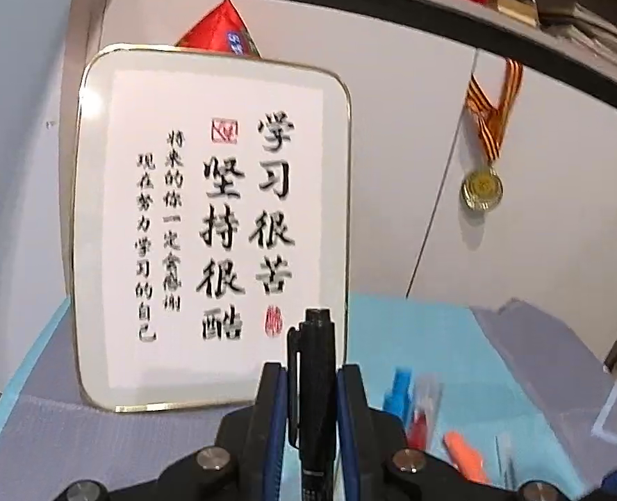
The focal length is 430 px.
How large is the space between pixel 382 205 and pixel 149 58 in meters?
0.42

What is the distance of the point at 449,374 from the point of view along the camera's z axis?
356mm

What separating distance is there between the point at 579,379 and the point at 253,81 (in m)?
0.43

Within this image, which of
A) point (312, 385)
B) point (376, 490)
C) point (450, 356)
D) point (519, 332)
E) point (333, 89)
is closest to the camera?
point (376, 490)

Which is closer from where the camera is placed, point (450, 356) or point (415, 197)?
point (450, 356)

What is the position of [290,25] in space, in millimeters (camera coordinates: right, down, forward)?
(-24, -292, 497)

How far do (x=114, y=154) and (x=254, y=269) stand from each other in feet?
0.39

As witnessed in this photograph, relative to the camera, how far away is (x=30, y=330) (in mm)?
618

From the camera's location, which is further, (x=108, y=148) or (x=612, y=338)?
(x=612, y=338)

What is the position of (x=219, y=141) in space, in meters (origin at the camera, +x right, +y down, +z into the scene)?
(-0.059, -0.072, 0.271)

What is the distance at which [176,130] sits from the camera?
10.20 inches

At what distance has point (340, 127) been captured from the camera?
0.31 meters

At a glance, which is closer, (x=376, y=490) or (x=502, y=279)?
(x=376, y=490)

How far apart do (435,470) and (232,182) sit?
0.23 m

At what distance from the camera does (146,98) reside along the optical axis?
9.84 inches

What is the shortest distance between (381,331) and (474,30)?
448 millimetres

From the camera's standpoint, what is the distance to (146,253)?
0.26 meters

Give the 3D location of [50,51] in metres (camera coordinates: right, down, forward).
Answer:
(-0.333, -0.260, 0.434)

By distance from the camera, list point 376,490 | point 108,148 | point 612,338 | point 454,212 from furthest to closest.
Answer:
point 612,338
point 454,212
point 108,148
point 376,490

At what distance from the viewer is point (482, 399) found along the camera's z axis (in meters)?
0.33

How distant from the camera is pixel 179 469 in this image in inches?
2.89

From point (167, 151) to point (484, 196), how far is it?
1.576 feet

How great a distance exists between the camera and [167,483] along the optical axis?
0.226 feet
